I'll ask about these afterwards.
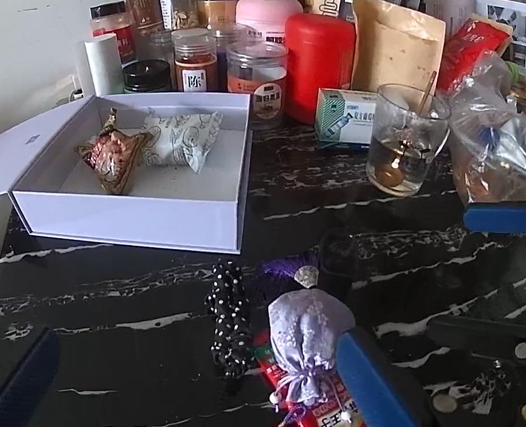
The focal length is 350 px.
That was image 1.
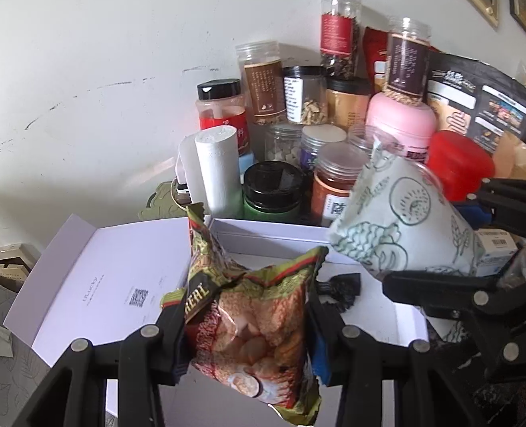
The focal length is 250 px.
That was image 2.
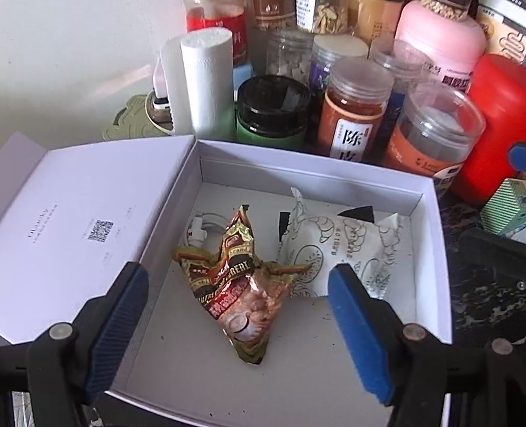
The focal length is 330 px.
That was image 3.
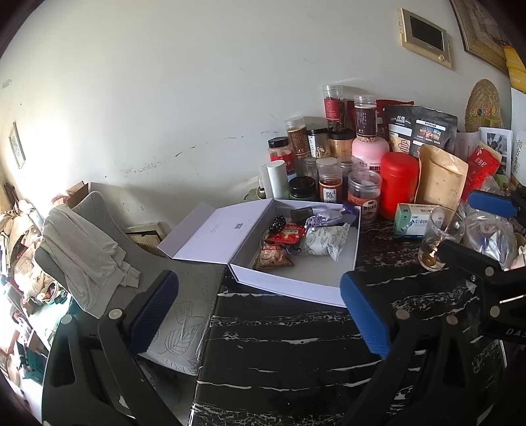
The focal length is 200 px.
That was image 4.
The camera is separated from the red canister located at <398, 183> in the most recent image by 42.8 cm.
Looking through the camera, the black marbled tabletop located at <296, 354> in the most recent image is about 29.7 cm away.
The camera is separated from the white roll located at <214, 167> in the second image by 30.8 cm.
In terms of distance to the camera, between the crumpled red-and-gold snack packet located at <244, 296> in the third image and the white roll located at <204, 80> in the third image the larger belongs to the white roll.
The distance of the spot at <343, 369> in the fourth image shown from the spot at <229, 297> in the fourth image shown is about 29.4 cm.
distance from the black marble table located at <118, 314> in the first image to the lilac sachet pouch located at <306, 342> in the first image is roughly 17.8 cm
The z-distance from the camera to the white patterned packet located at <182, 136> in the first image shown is 43.1 cm.
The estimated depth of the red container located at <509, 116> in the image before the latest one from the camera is 26.9 cm.
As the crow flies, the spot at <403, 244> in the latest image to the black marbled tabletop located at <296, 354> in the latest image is 37.5 cm.
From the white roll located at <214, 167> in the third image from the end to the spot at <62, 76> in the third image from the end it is 35.5 cm.
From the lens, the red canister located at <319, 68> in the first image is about 51.3 cm away.
